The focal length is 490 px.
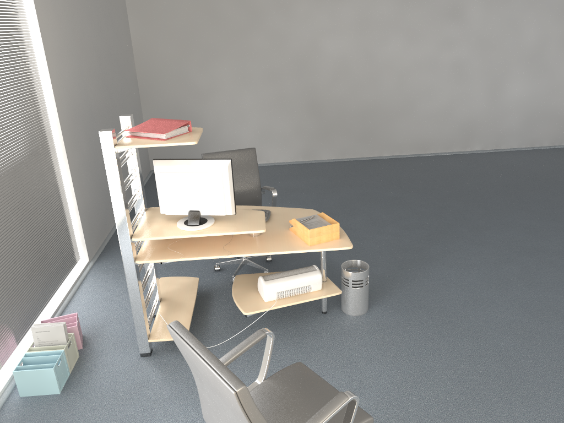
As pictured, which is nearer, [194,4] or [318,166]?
[194,4]

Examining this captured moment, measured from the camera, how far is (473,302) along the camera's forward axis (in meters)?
3.79

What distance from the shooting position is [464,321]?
140 inches

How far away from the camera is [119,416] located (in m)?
2.85

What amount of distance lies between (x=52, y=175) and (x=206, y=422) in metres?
2.88

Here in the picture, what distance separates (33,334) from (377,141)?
225 inches

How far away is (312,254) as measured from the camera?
4.69 m

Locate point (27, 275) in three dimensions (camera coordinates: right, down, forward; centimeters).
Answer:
(-187, 47, 359)

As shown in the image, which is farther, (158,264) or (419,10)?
(419,10)

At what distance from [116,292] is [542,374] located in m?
3.26

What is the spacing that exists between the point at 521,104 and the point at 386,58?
226cm

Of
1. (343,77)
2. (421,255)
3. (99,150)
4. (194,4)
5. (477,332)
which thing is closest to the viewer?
(477,332)

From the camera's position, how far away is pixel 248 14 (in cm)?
683

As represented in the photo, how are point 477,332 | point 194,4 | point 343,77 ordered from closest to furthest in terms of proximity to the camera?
point 477,332, point 194,4, point 343,77

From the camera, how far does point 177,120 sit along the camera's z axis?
10.1ft

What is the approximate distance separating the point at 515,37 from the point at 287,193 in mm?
4157

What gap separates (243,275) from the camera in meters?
3.78

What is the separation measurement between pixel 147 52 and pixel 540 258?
5.62 metres

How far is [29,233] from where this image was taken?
367 centimetres

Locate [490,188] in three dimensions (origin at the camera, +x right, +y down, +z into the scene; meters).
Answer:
(2.64, -0.30, 6.19)

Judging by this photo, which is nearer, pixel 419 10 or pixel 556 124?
pixel 419 10

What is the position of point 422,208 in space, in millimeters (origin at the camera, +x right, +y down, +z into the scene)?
(1622, -35, 5651)

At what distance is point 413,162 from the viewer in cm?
742
